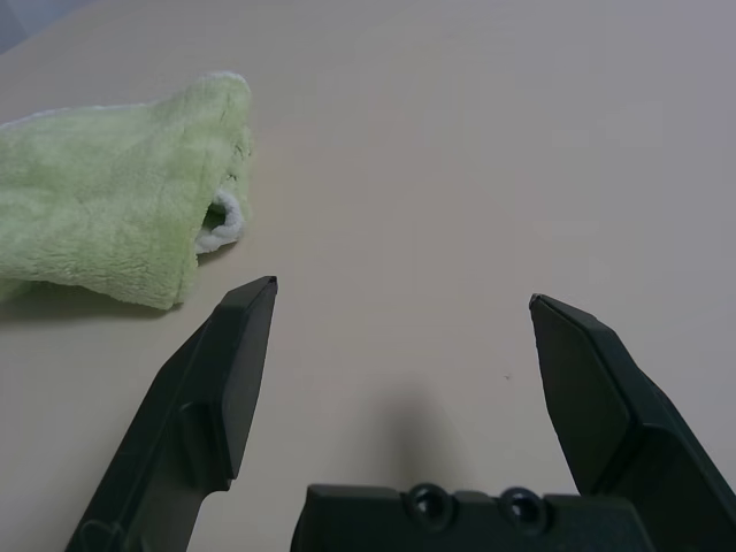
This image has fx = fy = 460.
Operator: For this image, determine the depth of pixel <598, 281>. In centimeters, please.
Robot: 18.5 centimeters
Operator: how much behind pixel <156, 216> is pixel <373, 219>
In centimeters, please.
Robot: 3.8 centimeters
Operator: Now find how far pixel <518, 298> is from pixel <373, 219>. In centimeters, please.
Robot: 7.9 centimeters
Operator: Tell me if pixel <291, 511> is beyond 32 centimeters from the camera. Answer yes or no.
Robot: no
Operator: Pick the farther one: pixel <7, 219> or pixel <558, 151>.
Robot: pixel <558, 151>
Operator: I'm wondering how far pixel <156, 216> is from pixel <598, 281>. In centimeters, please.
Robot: 18.2 centimeters
